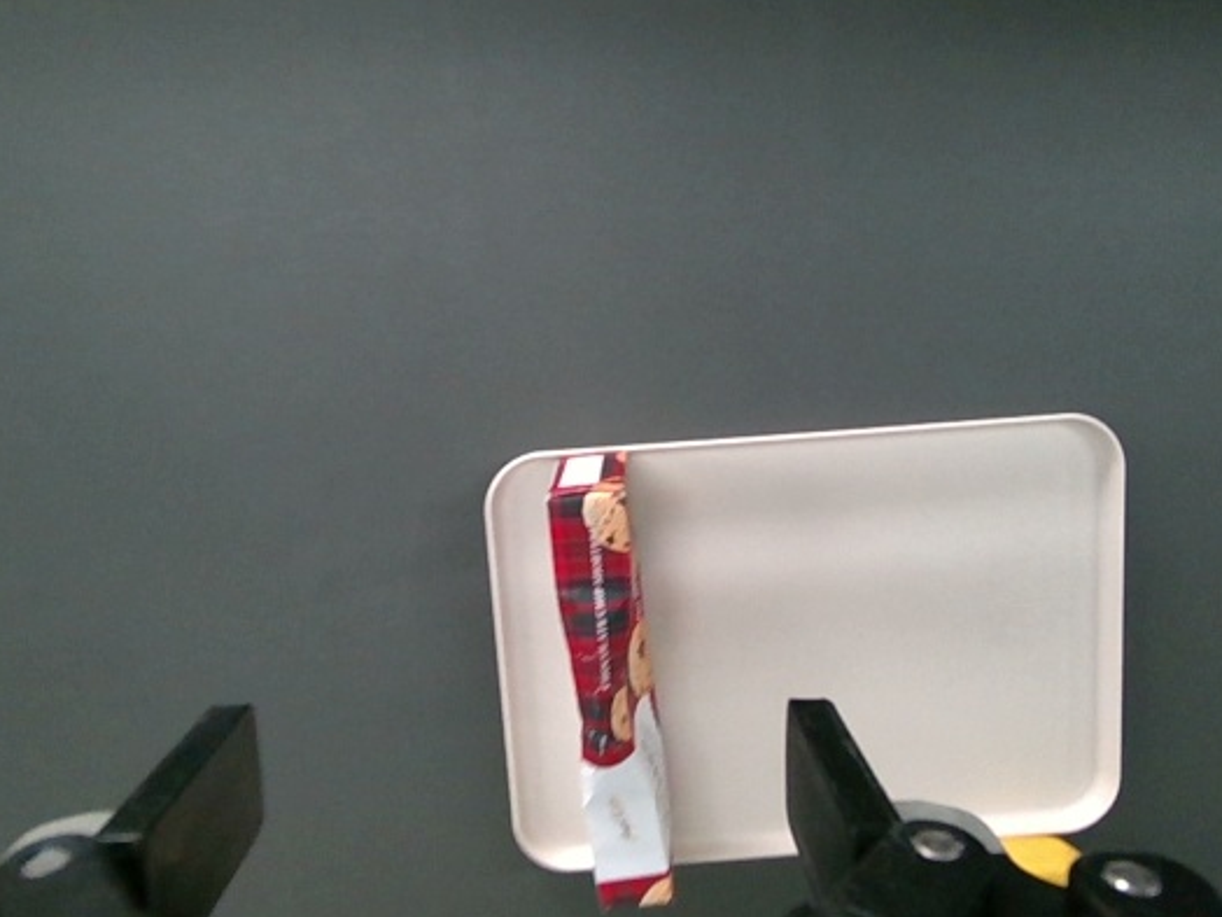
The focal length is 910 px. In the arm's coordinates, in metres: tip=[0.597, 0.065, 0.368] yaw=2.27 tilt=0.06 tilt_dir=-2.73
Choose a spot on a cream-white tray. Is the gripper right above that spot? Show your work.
Cream-white tray: pixel (919, 577)
Where the gripper would land: (548, 437)
Gap right in the picture ≈ 0.219 m
Gap up in the picture ≈ -0.086 m
Picture right, in the arm's axes = (cos(yaw), sin(yaw)) = (cos(2.27), sin(2.27)) = (-0.644, 0.765)
Picture up, in the arm's axes = (-sin(yaw), cos(yaw)) = (-0.765, -0.644)
Move = gap right · picture right + gap up · picture up = 0.219 · (-0.644, 0.765) + (-0.086) · (-0.765, -0.644) = (-0.075, 0.223) m
Goal = tip + move = (0.597, 0.065) + (-0.075, 0.223) = (0.522, 0.288) m
Length of the move = √((-0.075)² + 0.223²) = 0.235 m
Lined up (within 0.02 m)? 0.235 ≥ 0.02, so no
